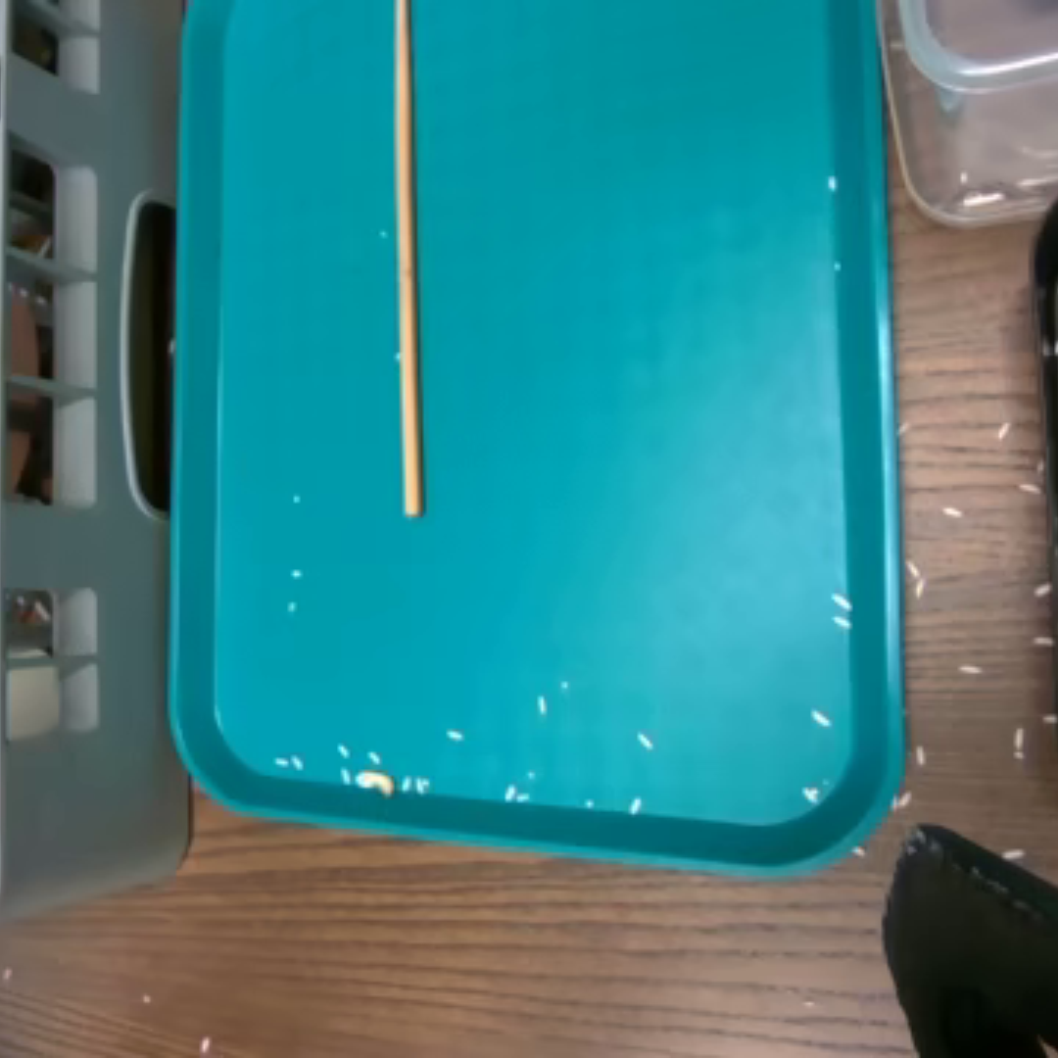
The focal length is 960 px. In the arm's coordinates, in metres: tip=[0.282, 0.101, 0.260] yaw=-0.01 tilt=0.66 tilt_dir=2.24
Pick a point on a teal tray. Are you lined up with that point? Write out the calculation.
Teal tray: pixel (562, 650)
Spot straight below the gripper: (761, 674)
Gap right in the picture ≈ -0.073 m
Gap up in the picture ≈ 0.005 m
Picture right, in the arm's axes = (cos(yaw), sin(yaw)) = (cos(-0.01), sin(-0.01)) = (1.000, -0.010)
Picture up, in the arm's axes = (-sin(yaw), cos(yaw)) = (0.010, 1.000)
Move = gap right × picture right + gap up × picture up = -0.073 × (1.000, -0.010) + 0.005 × (0.010, 1.000) = (-0.073, 0.006) m
New position = tip + move = (0.282, 0.101) + (-0.073, 0.006) = (0.209, 0.107) m
Distance to move = √((-0.073)² + 0.006²) = 0.073 m
Lined up (within 0.02 m)? 0.073 ≥ 0.02, so no
